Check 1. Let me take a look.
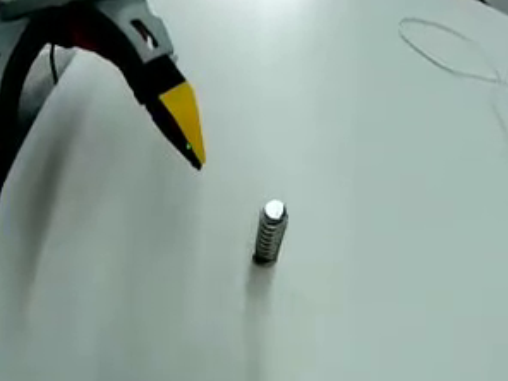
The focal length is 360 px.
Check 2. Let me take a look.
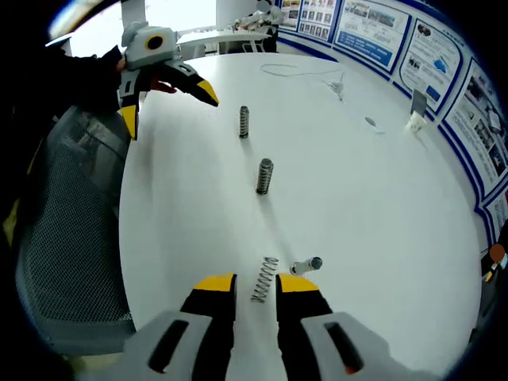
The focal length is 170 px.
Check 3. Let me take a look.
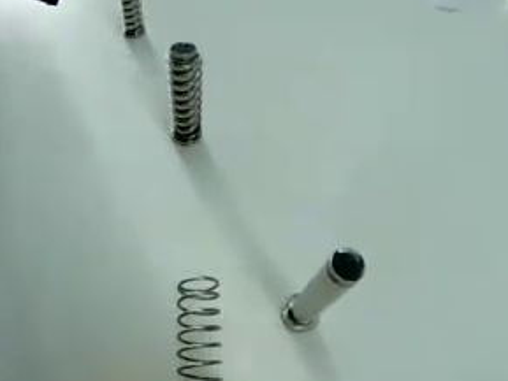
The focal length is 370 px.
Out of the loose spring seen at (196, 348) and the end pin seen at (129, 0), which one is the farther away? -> Of the loose spring seen at (196, 348) and the end pin seen at (129, 0), the one with the larger depth is the end pin.
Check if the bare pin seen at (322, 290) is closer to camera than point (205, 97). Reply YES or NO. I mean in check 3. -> YES.
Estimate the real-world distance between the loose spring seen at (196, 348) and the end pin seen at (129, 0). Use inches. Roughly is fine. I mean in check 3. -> Measured point to point, the loose spring seen at (196, 348) and the end pin seen at (129, 0) are 9 inches apart.
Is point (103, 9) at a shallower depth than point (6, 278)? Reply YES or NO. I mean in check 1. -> YES.
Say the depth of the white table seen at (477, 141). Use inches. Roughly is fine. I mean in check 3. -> Judging by eye, the white table seen at (477, 141) is 9 inches from the camera.
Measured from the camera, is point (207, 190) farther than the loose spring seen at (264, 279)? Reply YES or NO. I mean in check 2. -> YES.
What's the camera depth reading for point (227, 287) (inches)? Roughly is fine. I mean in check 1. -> The depth of point (227, 287) is 9 inches.
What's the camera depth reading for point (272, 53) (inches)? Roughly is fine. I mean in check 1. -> Point (272, 53) sits 15 inches from the camera.
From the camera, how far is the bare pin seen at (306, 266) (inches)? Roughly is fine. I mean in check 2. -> The depth of the bare pin seen at (306, 266) is 5 inches.
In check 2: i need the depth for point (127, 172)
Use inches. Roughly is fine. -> Seen from the camera, point (127, 172) lies at a depth of 9 inches.
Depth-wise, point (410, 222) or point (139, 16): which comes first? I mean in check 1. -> In the comparison between point (410, 222) and point (139, 16), the closer to the camera is point (139, 16).
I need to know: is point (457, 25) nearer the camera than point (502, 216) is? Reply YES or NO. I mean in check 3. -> NO.
